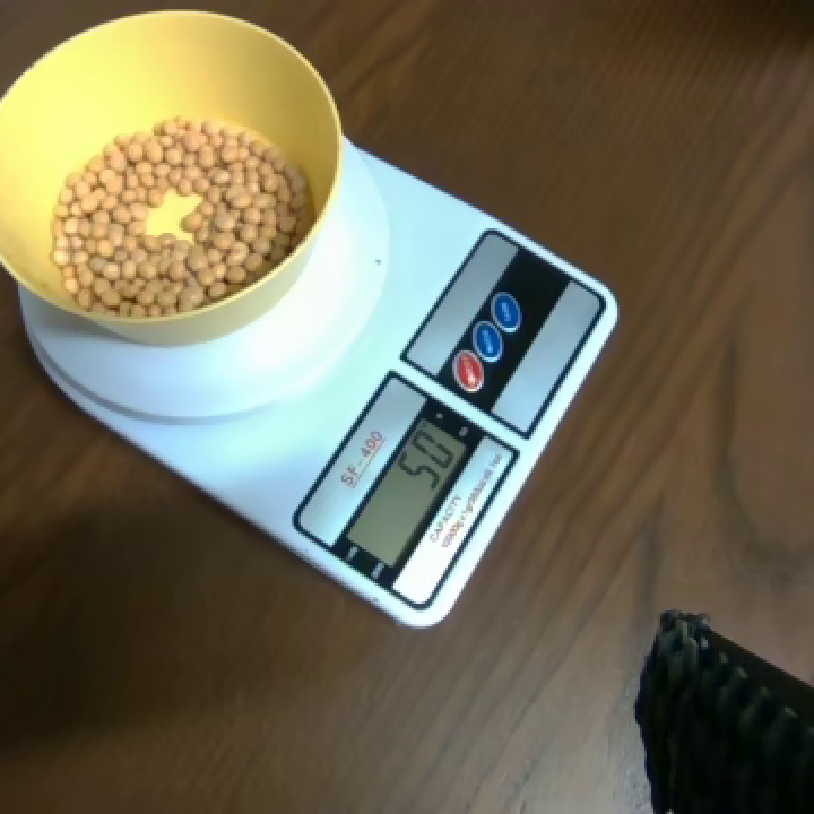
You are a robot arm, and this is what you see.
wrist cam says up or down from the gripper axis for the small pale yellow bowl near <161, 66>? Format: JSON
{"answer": "up"}
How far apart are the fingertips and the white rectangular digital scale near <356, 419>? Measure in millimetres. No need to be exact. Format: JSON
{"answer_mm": 172}
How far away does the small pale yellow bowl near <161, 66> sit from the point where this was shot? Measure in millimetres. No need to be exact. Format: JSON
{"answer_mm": 266}
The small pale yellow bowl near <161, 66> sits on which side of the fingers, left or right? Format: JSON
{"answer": "left"}
